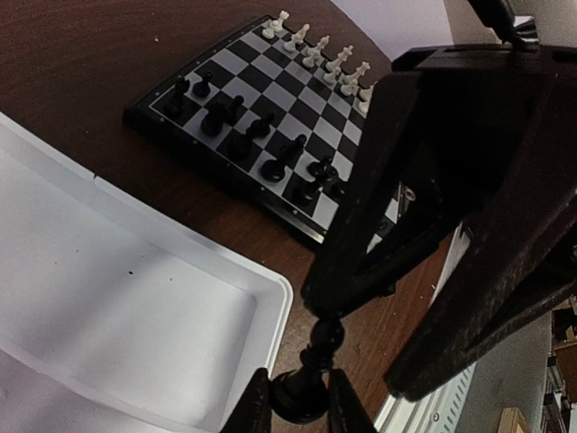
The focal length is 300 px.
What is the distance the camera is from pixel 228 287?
0.653 feet

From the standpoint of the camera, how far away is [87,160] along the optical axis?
0.577 feet

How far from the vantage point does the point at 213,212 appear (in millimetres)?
219

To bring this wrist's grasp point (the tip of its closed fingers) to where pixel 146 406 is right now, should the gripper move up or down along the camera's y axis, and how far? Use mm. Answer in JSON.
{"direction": "down", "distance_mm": 51}

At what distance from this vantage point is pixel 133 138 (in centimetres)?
20.3

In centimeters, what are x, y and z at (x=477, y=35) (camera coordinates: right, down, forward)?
(6.2, -6.5, 7.8)

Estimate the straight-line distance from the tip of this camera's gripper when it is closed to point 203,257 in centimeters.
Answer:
10.6

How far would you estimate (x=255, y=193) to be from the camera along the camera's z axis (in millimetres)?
226

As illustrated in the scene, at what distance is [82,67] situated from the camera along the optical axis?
0.637 feet

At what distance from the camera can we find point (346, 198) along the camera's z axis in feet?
0.275

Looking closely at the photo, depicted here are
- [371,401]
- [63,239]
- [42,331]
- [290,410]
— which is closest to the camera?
[290,410]

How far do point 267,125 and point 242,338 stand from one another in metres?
0.169

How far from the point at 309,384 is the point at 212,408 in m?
0.118

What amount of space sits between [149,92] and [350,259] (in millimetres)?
213

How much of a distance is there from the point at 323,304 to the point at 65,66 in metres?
0.280

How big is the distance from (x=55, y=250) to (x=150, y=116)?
4.60 inches

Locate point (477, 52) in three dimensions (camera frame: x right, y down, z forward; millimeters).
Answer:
(58, -56, 75)

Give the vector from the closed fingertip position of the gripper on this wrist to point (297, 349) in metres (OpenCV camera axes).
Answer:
(-0.001, 0.039, 0.120)

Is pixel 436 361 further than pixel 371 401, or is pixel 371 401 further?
pixel 371 401

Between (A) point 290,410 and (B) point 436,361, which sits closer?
(B) point 436,361

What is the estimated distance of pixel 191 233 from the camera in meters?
0.161

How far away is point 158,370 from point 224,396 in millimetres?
45

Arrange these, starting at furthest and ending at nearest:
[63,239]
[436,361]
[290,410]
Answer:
[63,239], [290,410], [436,361]

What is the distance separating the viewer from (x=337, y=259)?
0.080 m

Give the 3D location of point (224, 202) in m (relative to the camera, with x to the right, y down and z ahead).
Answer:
(-0.056, -0.017, 0.228)

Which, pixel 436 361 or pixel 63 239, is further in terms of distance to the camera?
pixel 63 239

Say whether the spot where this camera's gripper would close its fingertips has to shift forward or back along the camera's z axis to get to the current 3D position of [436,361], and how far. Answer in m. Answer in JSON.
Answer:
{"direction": "back", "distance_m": 0.044}
